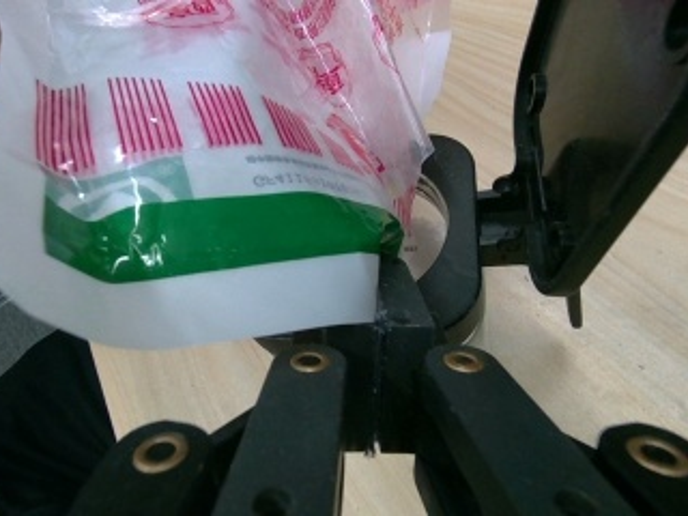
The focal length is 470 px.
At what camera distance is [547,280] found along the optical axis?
9.8 centimetres

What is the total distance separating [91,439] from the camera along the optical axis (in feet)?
1.016

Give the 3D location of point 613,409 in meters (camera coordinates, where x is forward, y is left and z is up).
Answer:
(0.171, -0.096, -0.054)

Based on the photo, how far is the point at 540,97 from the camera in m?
0.122

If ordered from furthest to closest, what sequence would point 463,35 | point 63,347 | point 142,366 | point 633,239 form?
point 63,347, point 463,35, point 142,366, point 633,239

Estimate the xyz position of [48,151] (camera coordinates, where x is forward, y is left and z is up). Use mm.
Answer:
(73, 48, 17)

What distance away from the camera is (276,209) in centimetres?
8.4

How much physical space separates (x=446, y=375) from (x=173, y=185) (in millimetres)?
53

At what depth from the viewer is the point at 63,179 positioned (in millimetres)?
73

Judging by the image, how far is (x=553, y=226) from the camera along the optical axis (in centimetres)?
10.2

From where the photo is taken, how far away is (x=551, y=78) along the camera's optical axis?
0.117 meters

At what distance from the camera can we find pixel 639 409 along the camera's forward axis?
0.169 meters

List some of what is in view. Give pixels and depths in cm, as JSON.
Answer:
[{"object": "bag", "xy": [209, 235], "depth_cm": 7.8}]

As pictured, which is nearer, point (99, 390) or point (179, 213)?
point (179, 213)

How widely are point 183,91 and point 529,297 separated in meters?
0.168

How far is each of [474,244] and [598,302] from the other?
0.095 metres

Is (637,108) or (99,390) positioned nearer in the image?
(637,108)

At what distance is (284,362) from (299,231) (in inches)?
0.99
